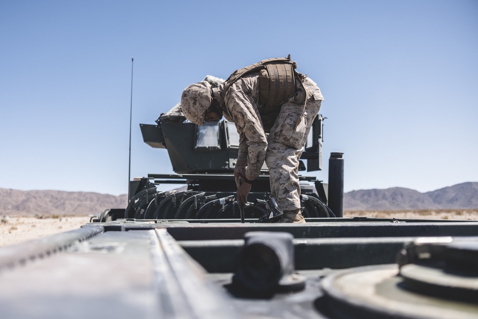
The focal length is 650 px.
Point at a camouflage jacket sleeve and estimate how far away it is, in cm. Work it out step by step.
Location: (248, 122)
Endpoints: (240, 78), (255, 176)
Apparent size = √((255 - 240)² + (176 - 78)²) = 99 px
True size ≈ 62.8 cm
Distance from the camera = focal length · true size / apparent size = 650 · 62.8 / 99 = 412.3 cm
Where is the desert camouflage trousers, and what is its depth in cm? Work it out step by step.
Location: (288, 151)
Endpoints: (279, 208), (297, 103)
Apparent size = √((297 - 279)² + (208 - 103)²) = 107 px
True size ≈ 68.5 cm
Distance from the camera = focal length · true size / apparent size = 650 · 68.5 / 107 = 416.1 cm
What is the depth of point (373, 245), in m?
2.930
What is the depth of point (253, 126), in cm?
410.3
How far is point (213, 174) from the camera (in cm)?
623.5
